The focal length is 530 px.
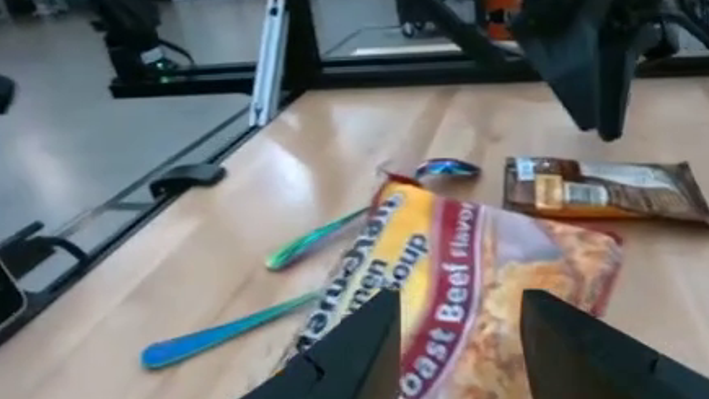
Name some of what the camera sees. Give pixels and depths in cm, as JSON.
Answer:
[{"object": "ramen packet", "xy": [480, 306], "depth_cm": 17.8}]

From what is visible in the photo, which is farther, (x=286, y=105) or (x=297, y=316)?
(x=286, y=105)

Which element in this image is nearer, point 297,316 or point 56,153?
point 297,316

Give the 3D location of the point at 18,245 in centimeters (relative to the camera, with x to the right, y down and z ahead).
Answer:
(-19.1, 2.7, 31.8)

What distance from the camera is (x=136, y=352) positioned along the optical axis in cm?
27.3

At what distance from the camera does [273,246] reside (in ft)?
1.119

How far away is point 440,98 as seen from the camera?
0.545 meters

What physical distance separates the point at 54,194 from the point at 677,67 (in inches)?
99.15

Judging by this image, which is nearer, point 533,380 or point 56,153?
point 533,380

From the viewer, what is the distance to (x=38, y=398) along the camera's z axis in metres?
0.256

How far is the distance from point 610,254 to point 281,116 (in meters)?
0.437

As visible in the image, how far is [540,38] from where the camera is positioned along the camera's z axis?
0.989ft

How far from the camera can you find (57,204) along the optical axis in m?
2.331

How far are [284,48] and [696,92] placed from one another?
0.415m

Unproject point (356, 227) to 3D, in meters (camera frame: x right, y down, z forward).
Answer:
(0.002, 0.018, 0.346)

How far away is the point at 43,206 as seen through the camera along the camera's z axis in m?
2.335

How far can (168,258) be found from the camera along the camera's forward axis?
0.351 m

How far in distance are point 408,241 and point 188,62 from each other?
24.56 inches
